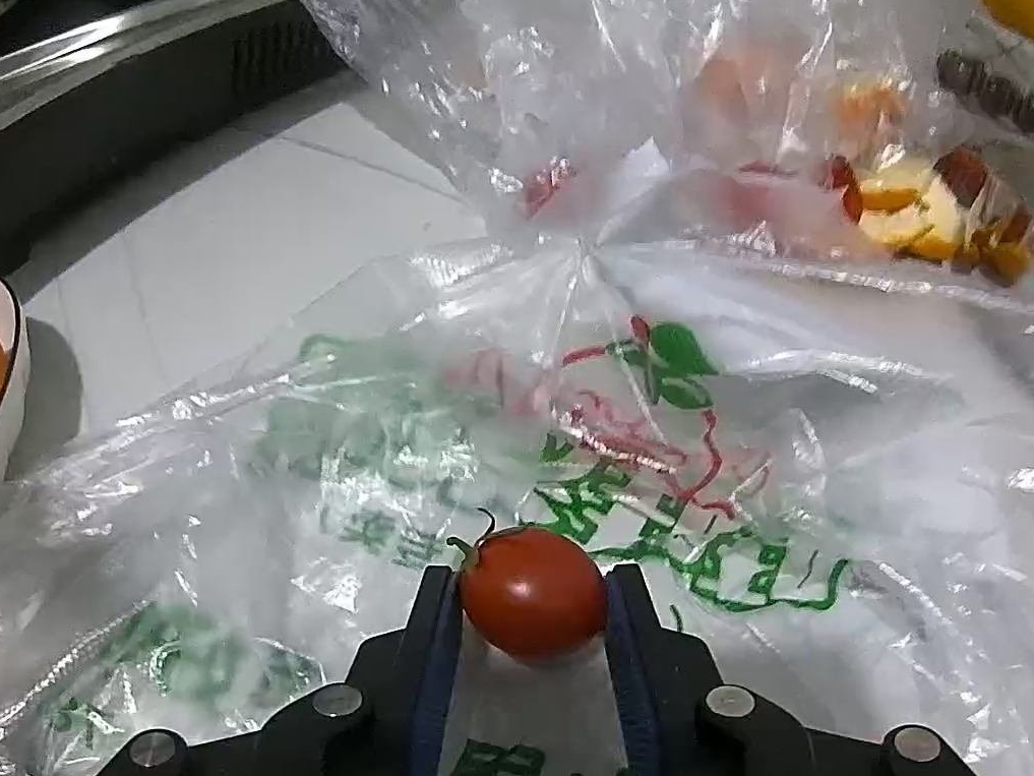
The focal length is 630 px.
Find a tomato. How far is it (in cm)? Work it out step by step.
Position in the image: (530, 590)
Opposite edges: (459, 597), (599, 572)
Size in pixels = √((599 - 459)² + (597 - 572)²) = 142 px
Actual size ≈ 2.6 cm
Depth = focal length × actual size / size in pixels = 630 × 2.6 / 142 = 11.5 cm
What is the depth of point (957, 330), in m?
0.106
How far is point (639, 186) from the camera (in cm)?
13.5
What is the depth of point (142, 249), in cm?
22.6
